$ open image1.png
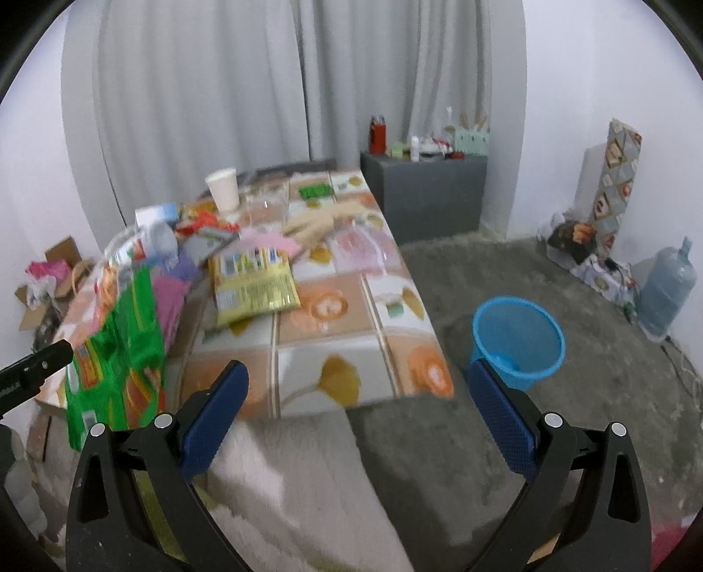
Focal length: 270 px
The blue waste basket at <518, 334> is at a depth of 0.664 metres.
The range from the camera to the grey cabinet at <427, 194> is 1.121 metres.
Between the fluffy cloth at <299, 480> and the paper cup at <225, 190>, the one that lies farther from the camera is the paper cup.
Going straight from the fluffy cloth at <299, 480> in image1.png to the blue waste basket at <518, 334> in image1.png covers 0.703 metres.
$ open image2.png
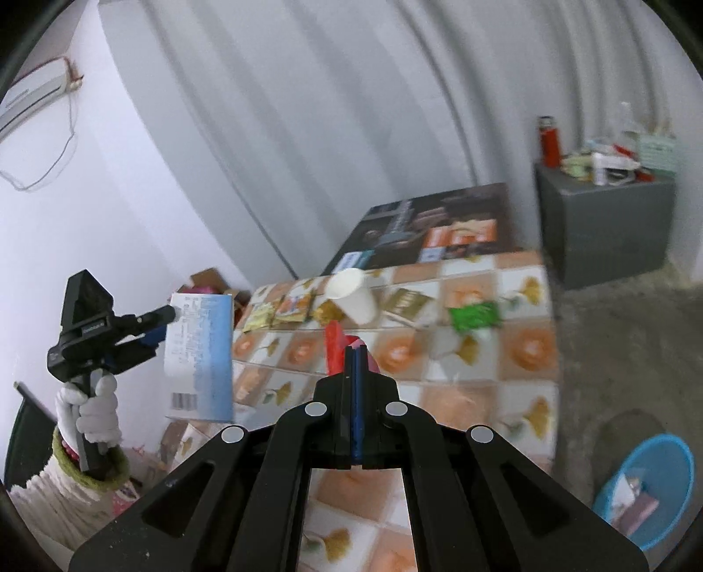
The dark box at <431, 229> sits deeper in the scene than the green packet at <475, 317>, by 0.354 metres.
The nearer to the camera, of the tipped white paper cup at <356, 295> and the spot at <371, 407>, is the spot at <371, 407>.
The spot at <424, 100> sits 0.730 metres from the camera.
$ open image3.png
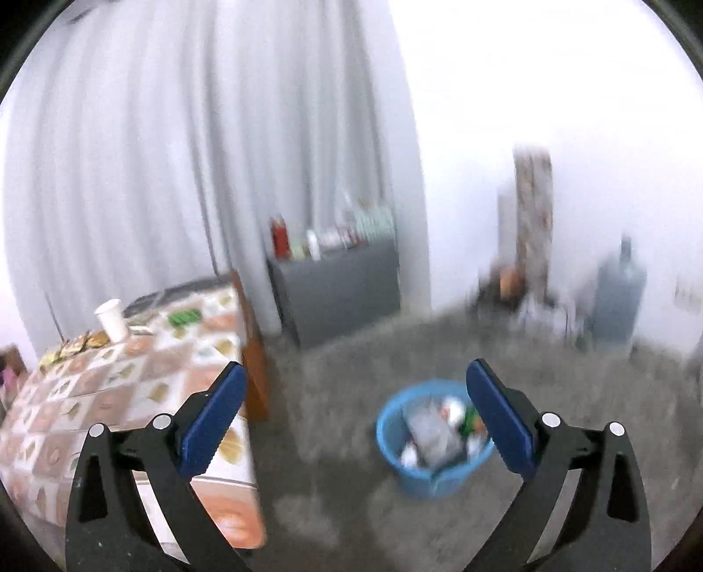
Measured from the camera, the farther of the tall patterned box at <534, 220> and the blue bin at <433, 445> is the tall patterned box.
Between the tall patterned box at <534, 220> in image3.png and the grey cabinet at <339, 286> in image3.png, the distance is 1.015 metres.
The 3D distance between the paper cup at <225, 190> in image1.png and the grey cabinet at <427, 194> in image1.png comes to 0.883 metres.
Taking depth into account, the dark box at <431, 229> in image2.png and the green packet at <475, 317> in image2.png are 0.412 metres apart.
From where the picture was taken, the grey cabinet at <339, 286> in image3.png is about 1.177 metres away.
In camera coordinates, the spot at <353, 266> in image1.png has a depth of 0.333 metres.
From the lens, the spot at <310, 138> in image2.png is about 0.988 metres away.
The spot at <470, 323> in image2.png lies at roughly 0.361 metres from the camera.
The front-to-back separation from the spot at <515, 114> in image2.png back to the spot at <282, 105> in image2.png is 0.235 metres.
